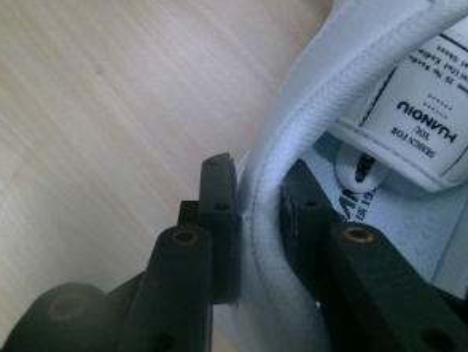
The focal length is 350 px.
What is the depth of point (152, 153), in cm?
21.6
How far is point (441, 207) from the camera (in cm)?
19.0
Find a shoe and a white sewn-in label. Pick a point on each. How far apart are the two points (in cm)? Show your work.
Shoe: pixel (398, 23), depth ≈ 8.6 cm
White sewn-in label: pixel (424, 112), depth ≈ 15.3 cm
Gap across the image ≈ 4.8 cm
Depth gap = 15.3 - 8.6 = 6.7 cm
Distance = √(gap across the image² + depth gap²) = √(4.8² + 6.7²) = 8.2 cm
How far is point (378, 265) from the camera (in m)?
0.06
